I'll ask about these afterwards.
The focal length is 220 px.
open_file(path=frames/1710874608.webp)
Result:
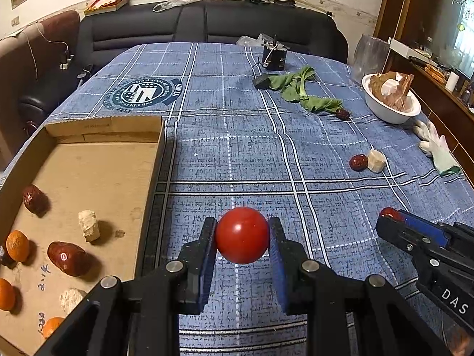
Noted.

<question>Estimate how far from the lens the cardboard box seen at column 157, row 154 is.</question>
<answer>220 millimetres</answer>
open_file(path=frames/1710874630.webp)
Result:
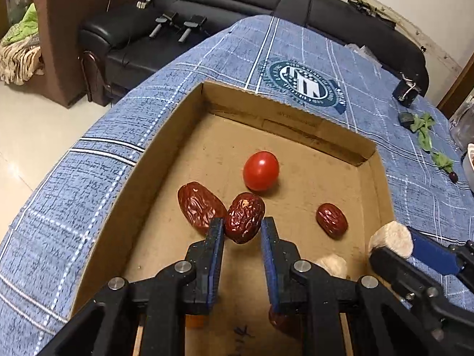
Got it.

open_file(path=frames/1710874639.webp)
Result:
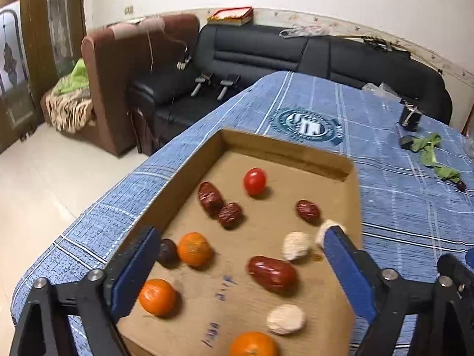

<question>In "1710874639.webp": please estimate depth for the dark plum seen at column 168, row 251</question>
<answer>188 millimetres</answer>
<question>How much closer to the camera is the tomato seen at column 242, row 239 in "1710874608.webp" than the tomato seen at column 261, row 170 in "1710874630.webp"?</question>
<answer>64 millimetres</answer>
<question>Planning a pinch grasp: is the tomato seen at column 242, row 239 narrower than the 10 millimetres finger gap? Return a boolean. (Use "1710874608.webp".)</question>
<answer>False</answer>
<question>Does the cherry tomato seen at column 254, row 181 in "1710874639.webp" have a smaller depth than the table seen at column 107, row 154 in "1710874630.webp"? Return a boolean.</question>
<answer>False</answer>
